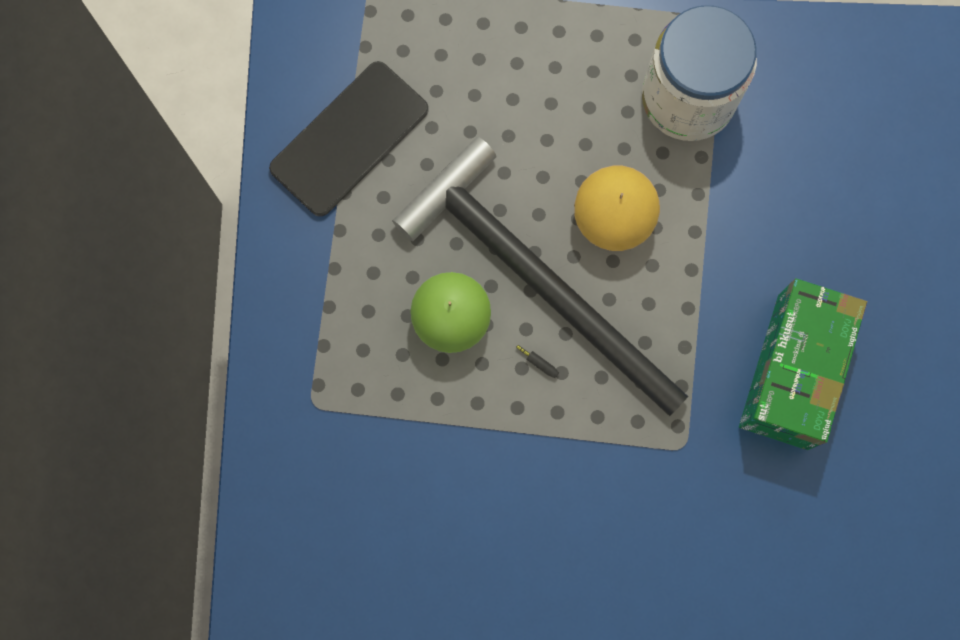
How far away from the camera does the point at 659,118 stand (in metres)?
1.227

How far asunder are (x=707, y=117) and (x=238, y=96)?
1132 mm

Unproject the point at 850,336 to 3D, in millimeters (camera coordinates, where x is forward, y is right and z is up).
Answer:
(1148, 316, -14)

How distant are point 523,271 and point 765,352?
22.6 cm

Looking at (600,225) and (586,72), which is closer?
(600,225)

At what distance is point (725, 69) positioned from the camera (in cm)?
114.4

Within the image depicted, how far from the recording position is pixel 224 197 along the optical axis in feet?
6.914

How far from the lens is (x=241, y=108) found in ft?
7.005

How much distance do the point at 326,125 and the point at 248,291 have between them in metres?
0.170

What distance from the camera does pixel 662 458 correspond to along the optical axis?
3.938 ft

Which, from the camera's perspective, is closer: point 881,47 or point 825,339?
point 825,339

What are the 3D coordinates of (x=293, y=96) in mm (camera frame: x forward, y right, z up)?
(1265, -175, 210)

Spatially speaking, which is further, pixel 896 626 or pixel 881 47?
pixel 881 47

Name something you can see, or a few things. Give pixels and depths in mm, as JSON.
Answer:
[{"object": "phone", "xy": [349, 138], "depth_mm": 1246}, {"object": "jar", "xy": [699, 72], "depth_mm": 1143}]

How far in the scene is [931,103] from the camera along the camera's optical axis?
1.263 meters

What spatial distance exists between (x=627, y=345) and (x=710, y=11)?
0.297m

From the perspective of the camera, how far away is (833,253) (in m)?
1.236

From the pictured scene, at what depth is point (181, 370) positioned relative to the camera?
186.0 centimetres
